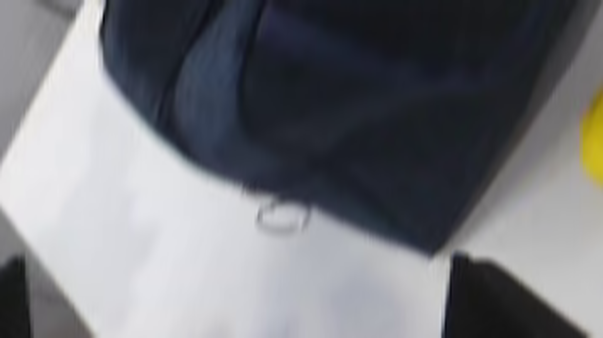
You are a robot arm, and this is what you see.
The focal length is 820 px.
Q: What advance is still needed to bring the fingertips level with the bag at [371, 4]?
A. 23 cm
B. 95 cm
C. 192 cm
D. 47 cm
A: A
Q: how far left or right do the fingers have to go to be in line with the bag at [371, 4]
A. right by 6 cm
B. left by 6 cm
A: A
